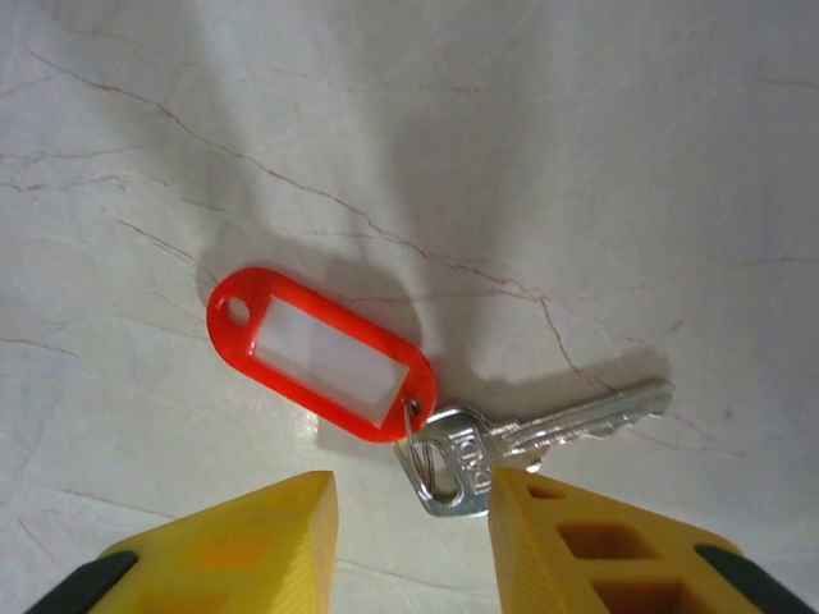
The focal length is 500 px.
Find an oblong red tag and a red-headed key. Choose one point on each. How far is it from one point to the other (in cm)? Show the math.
Oblong red tag: pixel (257, 287), depth ~ 9.8 cm
Red-headed key: pixel (288, 338), depth ~ 10.1 cm
Offset across the image ~ 1.2 cm
Depth offset = 10.1 - 9.8 = 0.3 cm
Total distance = sqrt(offset across the image**2 + depth offset**2) = sqrt(1.2**2 + 0.3**2) = 1.2 cm
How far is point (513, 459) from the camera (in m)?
0.100
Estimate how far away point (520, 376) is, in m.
0.096
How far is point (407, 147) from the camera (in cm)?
8.7
